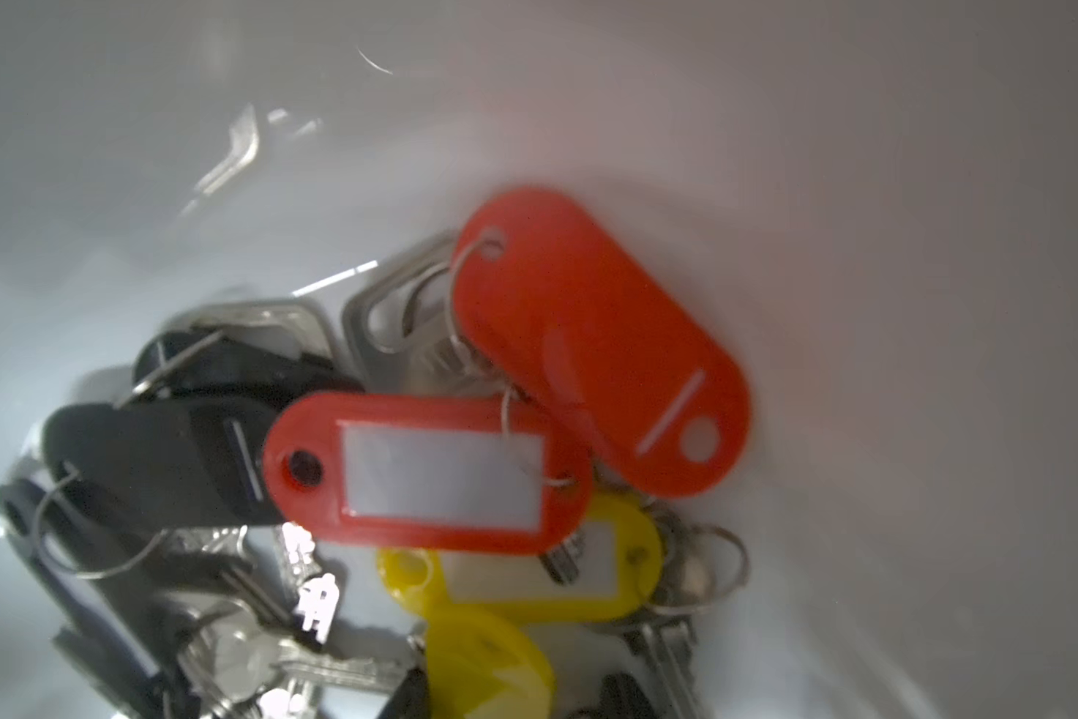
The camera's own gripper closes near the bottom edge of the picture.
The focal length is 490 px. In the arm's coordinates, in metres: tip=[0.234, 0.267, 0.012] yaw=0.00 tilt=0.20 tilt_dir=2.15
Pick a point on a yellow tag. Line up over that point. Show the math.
Yellow tag: at (489, 695)
Spot straight below the gripper: (498, 706)
Gap right in the image ≈ -0.001 m
Gap up in the image ≈ 0.010 m
Image right, in the arm's axes = (cos(yaw), sin(yaw)) = (cos(0.00), sin(0.00)) = (1.000, 0.000)
Image up, in the arm's axes = (-sin(yaw), cos(yaw)) = (0.000, 1.000)
Move = gap right * image right + gap up * image up = -0.001 * (1.000, 0.000) + 0.010 * (0.000, 1.000) = (-0.001, 0.010) m
Target = tip + move = (0.234, 0.267) + (-0.001, 0.010) = (0.233, 0.277) m
Distance to move = sqrt((-0.001)^2 + 0.010^2) = 0.010 m
Lined up before the move (within 0.02 m)? 0.010 < 0.02, so yes
